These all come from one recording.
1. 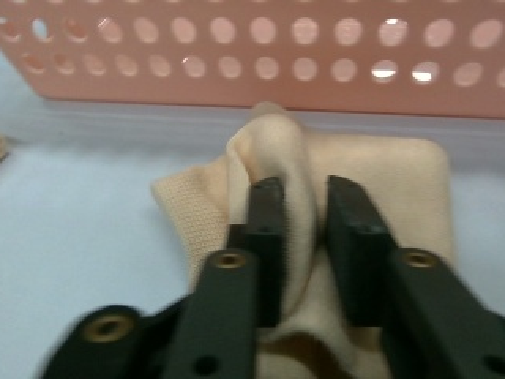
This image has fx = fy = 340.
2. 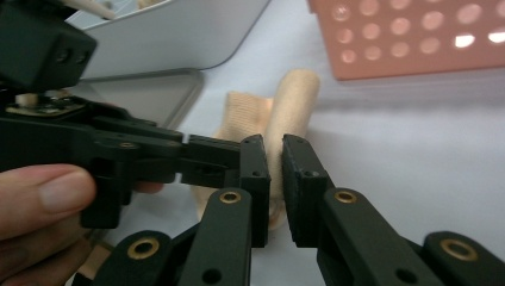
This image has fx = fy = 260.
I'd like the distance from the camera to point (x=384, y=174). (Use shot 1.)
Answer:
10.1 cm
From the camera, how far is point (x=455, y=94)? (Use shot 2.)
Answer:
15.0 cm
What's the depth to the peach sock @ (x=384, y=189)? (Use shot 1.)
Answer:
10.0 cm
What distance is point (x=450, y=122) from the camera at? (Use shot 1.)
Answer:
13.7 cm
